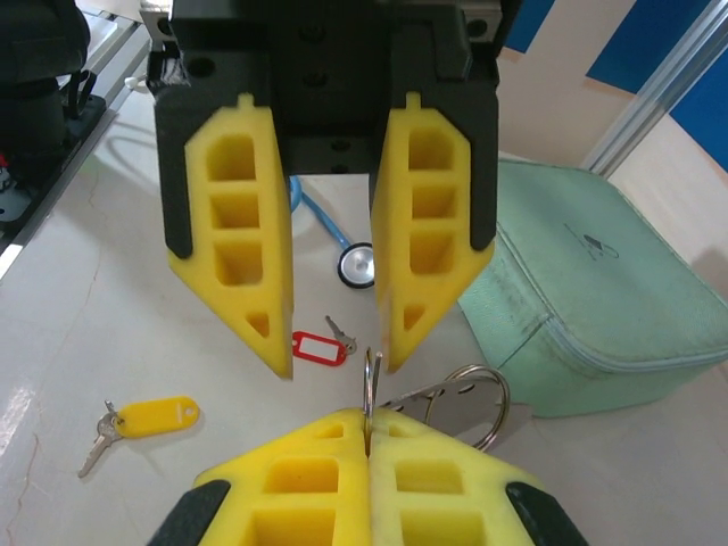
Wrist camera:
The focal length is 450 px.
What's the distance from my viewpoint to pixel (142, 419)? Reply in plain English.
Approximately 10.9 inches.
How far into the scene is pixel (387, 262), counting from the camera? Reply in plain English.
The depth is 4.4 inches.
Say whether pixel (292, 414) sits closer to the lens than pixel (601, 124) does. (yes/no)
yes
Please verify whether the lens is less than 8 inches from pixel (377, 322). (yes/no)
no
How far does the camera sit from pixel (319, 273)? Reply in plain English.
The depth is 16.1 inches.
